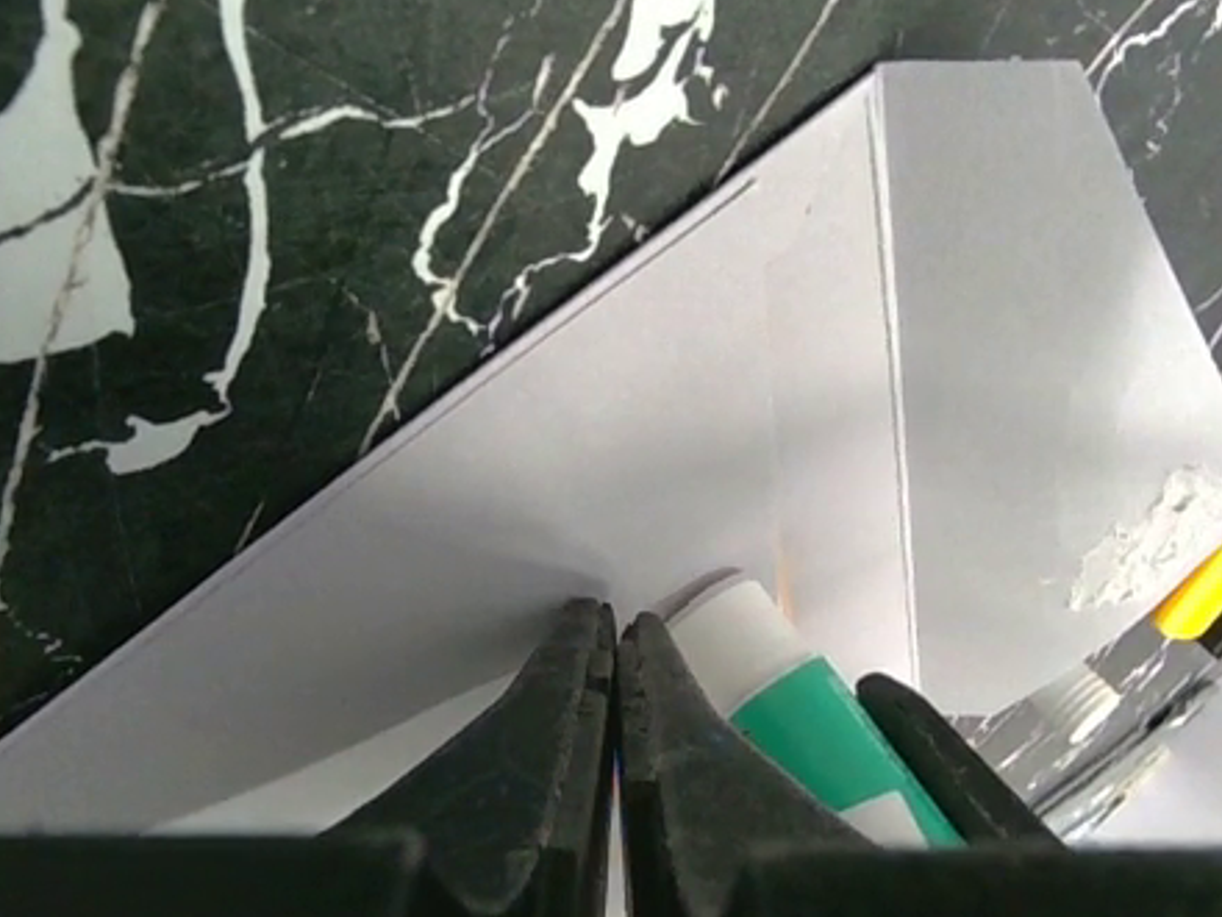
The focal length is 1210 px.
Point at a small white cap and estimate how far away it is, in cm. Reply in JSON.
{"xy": [734, 634], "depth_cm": 15.9}
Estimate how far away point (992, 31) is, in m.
0.118
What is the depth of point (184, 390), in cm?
8.8
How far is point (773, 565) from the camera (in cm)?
16.9
